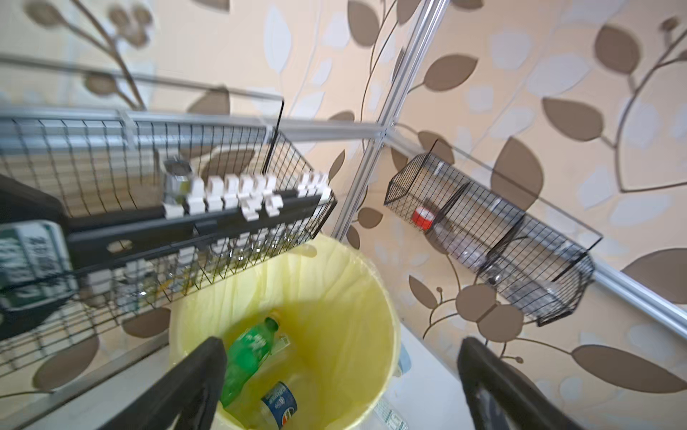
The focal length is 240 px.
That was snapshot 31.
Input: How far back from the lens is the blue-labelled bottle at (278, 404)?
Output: 41.8 cm.
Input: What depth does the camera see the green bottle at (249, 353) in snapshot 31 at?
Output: 41.2 cm.
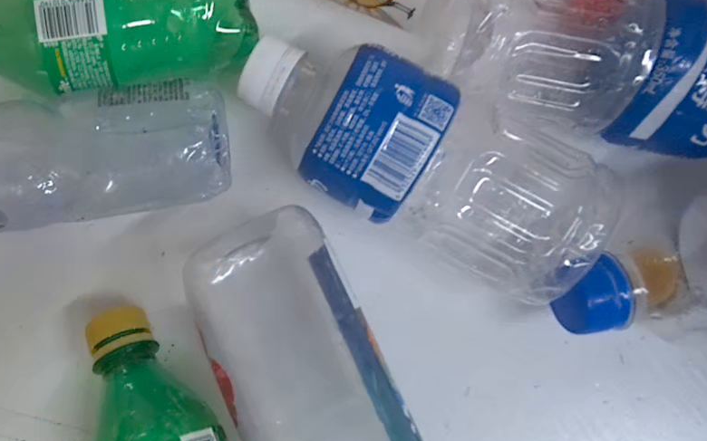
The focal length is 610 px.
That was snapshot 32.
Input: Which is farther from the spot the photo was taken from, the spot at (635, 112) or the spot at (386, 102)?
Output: The spot at (635, 112).
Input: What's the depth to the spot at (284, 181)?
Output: 31.4 cm.
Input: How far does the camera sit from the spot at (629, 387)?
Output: 32.3 cm.
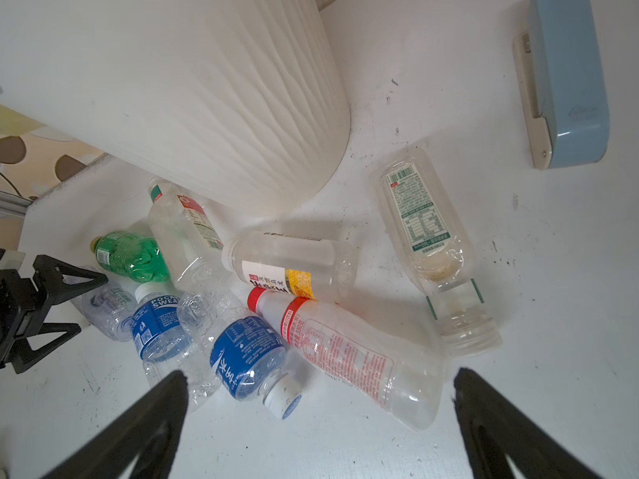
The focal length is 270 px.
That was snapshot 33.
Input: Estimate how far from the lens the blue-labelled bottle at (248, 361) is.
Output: 24.9 cm.
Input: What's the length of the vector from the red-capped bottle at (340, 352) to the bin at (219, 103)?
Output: 19.7 cm.
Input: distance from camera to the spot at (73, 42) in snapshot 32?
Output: 25.1 cm.
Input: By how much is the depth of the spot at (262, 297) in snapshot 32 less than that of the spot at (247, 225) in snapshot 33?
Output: 12.9 cm.
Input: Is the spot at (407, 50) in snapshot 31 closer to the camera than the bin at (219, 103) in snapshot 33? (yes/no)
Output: No.
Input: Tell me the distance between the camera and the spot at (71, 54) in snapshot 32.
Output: 25.3 cm.
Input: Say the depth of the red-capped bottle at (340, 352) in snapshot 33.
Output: 22.0 cm.
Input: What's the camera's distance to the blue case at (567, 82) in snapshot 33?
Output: 20.4 cm.
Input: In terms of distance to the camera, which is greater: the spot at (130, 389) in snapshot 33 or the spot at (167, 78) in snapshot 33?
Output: The spot at (130, 389) in snapshot 33.
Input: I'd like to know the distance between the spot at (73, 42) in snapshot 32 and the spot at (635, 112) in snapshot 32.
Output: 24.2 cm.
